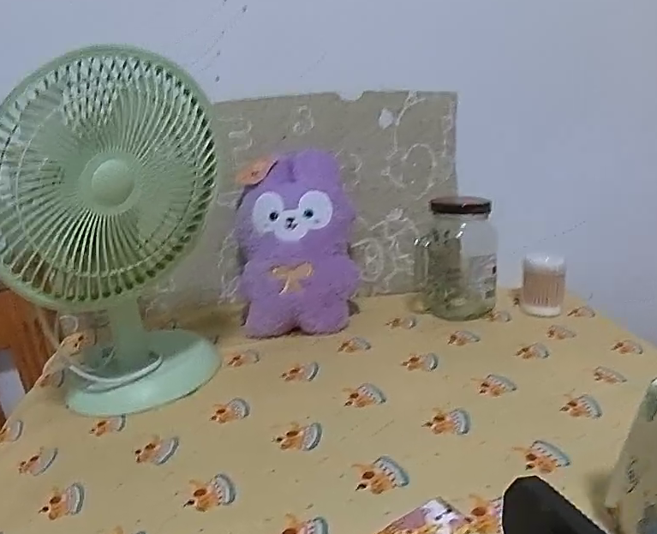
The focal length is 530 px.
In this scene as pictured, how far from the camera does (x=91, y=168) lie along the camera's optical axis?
1.228 feet

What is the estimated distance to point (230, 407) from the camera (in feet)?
1.47

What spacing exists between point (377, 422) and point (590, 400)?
0.618 ft

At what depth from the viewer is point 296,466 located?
352mm

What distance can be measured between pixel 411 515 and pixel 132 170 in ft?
1.04

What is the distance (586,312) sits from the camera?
0.63m

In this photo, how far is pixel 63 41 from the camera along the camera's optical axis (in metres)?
0.59

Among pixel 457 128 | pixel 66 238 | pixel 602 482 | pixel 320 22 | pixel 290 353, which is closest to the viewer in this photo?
pixel 602 482

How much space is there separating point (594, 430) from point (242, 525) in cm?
27.4

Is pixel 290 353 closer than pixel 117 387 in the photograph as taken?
No

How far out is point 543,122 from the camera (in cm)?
69.3

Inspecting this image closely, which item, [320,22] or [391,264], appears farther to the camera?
[391,264]

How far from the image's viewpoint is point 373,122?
2.212 ft

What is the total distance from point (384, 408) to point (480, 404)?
0.266 feet

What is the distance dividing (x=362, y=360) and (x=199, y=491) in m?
0.23

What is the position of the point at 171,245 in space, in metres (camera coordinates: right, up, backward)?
(-0.136, 0.024, -0.450)

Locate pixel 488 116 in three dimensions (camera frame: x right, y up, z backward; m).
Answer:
(0.209, 0.217, -0.686)

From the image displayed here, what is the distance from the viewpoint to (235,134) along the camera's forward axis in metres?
0.66

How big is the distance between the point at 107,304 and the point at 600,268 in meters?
0.69

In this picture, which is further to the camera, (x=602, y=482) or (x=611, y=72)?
(x=611, y=72)

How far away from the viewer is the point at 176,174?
43.0cm

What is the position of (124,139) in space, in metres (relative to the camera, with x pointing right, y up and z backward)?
(-0.159, 0.109, -0.391)

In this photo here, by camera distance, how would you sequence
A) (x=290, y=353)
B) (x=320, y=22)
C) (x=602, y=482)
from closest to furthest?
1. (x=602, y=482)
2. (x=290, y=353)
3. (x=320, y=22)
